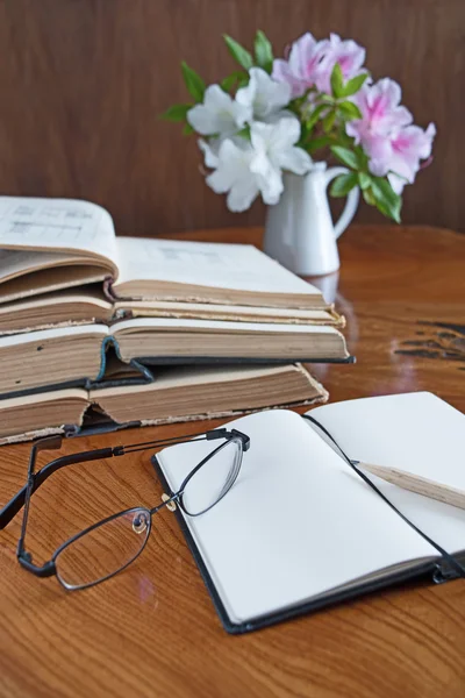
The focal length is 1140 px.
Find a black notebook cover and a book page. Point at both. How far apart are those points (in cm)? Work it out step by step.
Black notebook cover: pixel (302, 607), depth ≈ 53.2 cm
Book page: pixel (290, 519), depth ≈ 57.2 cm
Offset across the image ≈ 3.6 cm
Depth offset = 57.2 - 53.2 = 4.0 cm
Total distance = sqrt(offset across the image^2 + depth offset^2) = sqrt(3.6^2 + 4.0^2) = 5.4 cm
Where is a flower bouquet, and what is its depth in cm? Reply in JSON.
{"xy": [303, 122], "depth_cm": 100.0}
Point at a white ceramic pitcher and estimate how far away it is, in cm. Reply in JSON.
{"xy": [307, 222], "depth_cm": 103.1}
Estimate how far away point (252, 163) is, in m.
0.940
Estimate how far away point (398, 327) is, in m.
0.893
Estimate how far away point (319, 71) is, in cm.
96.4
